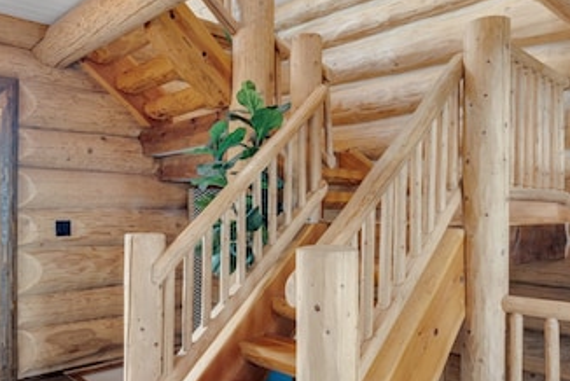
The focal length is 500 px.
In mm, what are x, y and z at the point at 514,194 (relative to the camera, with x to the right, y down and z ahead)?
(1111, 35, 2673)

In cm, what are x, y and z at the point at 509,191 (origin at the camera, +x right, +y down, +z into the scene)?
(106, 2, 261)

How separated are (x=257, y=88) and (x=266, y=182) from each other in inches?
25.4

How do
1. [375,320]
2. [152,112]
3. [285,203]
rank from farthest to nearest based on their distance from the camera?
[152,112] > [285,203] > [375,320]

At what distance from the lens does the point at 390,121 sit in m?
3.91

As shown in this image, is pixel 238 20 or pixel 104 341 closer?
pixel 238 20

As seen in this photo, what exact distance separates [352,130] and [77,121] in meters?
2.27

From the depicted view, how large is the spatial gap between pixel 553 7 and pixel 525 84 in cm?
47

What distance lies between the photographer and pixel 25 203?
3669mm

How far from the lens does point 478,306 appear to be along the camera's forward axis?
2437mm

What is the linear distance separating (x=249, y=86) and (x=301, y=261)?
173cm

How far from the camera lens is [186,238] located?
2.33 meters

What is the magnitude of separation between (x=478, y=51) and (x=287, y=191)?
116cm

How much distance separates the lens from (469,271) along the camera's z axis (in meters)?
2.46

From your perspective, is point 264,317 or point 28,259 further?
point 28,259

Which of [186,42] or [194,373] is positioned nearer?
[194,373]

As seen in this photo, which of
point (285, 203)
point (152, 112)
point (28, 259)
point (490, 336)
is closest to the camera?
point (490, 336)

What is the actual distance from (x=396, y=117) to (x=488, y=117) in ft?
4.75

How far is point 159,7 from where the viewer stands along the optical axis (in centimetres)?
280

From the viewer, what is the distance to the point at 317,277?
156 centimetres

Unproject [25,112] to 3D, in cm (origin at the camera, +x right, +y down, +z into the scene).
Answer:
(-207, -62, 372)

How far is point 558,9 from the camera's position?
2.51 meters

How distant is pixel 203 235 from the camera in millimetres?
2378
